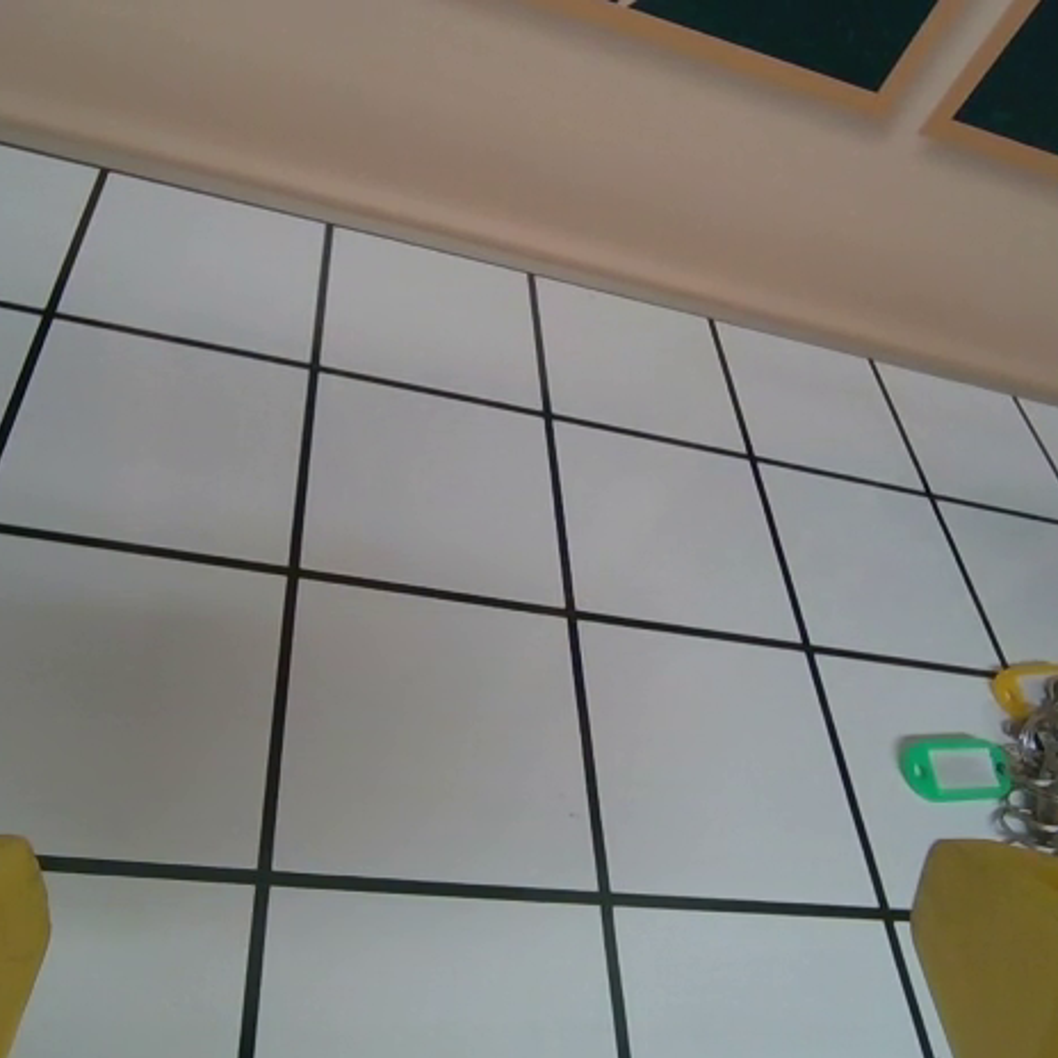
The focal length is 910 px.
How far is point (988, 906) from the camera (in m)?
0.083
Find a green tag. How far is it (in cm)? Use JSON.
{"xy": [951, 769], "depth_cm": 33.4}
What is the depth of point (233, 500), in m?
0.311
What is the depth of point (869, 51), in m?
0.408
